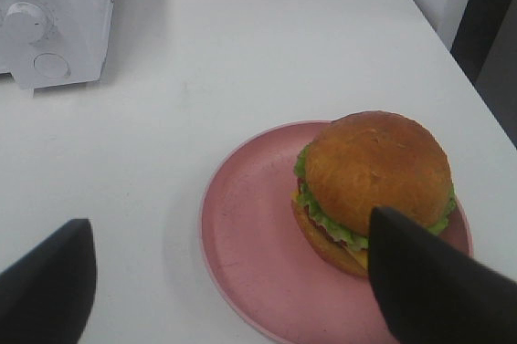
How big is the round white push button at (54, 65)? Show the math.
Real size ≈ 3.6 cm
Endpoints: (34, 65), (68, 65)
Apparent size = 68 - 34 = 34 px
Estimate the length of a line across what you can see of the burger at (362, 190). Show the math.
Real size ≈ 12.3 cm
Endpoints: (299, 227), (439, 146)
Apparent size = √((439 - 299)² + (227 - 146)²) = 162 px
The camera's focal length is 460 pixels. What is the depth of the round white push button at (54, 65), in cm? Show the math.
Depth = focal length · real size / apparent size = 460 · 3.6 / 34 = 48.7 cm
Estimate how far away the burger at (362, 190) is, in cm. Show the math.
Depth = focal length · real size / apparent size = 460 · 12.3 / 162 = 34.9 cm
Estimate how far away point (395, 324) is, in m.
0.102
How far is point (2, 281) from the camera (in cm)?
8.5
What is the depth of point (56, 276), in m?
0.093
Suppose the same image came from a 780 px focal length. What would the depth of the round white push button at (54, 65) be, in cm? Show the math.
Depth = focal length · real size / apparent size = 780 · 3.6 / 34 = 82.6 cm
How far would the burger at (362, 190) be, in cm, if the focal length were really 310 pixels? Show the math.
Depth = focal length · real size / apparent size = 310 · 12.3 / 162 = 23.5 cm
